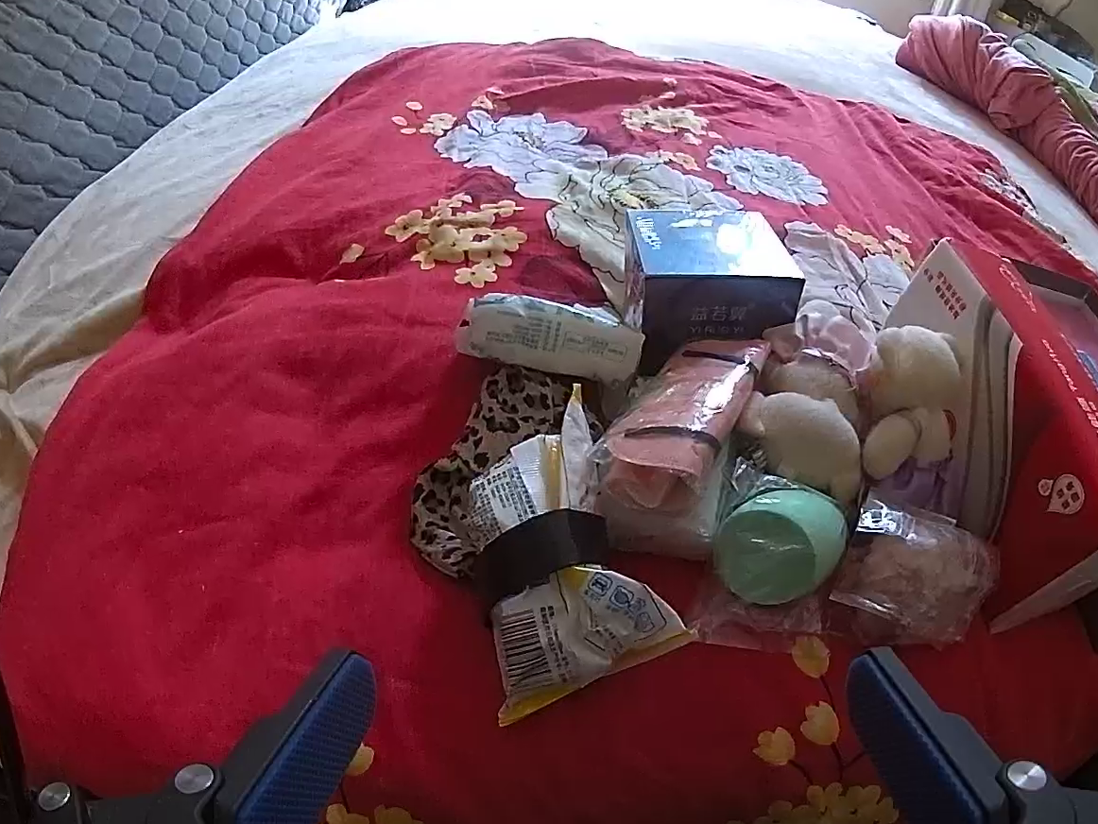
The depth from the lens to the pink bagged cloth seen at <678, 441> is 19.1 centimetres.
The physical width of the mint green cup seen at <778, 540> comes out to 5.0 centimetres.
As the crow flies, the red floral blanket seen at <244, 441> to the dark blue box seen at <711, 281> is 21.9 centimetres.
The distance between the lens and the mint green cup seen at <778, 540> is 19.4 centimetres.
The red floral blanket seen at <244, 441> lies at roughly 22.3 centimetres from the camera.
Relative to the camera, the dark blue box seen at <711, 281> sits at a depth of 23.5 centimetres.
